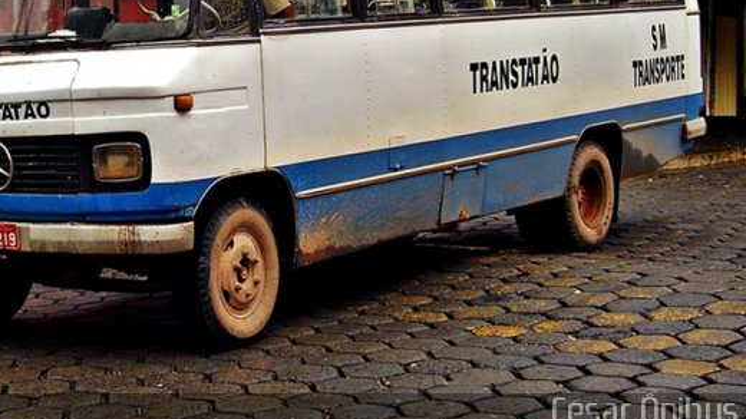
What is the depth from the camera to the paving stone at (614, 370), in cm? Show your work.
Edges: (586, 368), (650, 371)
True size across the line of sight ~ 28.3 cm
Size in pixels = sqrt((650 - 586)**2 + (371 - 368)**2) = 64 px
Focal length ~ 1350 px
Distance = focal length * true size / size in pixels = 1350 * 28.3 / 64 = 597.0 cm
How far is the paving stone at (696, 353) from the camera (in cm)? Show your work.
Edges: (669, 351), (731, 355)
True size across the line of sight ~ 28.3 cm
Size in pixels = sqrt((731 - 669)**2 + (355 - 351)**2) = 62 px
Distance = focal length * true size / size in pixels = 1350 * 28.3 / 62 = 616.2 cm
